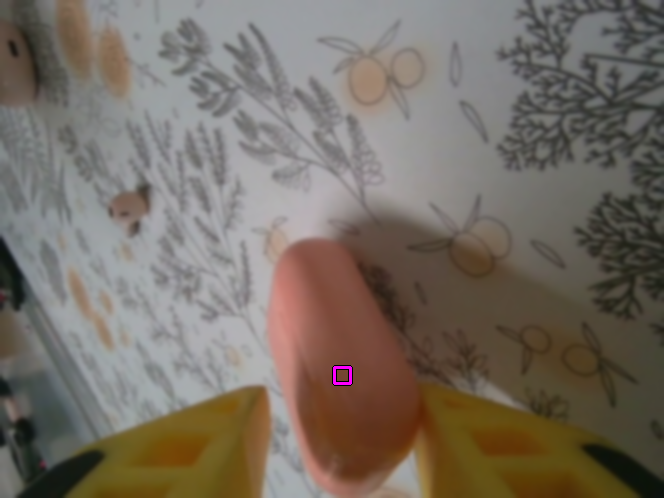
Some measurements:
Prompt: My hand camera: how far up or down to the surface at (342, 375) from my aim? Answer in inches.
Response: 0.5 inches up.

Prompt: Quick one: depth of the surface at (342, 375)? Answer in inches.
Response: Approximately 3.3 inches.

